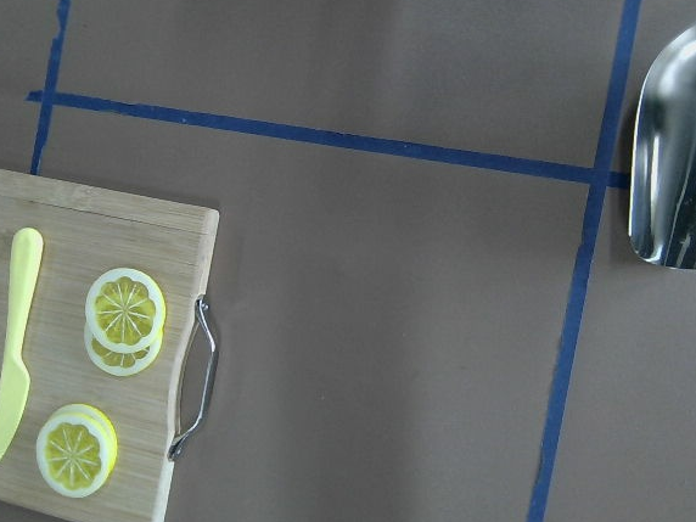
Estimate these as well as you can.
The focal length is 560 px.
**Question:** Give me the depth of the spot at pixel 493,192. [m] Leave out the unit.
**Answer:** 0.375

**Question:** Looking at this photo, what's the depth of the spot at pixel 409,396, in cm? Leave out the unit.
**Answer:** 38.5

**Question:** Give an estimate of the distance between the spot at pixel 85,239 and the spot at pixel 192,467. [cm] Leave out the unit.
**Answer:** 18.2

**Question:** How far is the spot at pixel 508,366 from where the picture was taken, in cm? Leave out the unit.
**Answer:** 37.5

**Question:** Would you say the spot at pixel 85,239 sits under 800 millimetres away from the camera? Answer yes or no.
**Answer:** yes

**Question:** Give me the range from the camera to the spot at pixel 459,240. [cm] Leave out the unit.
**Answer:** 37.9

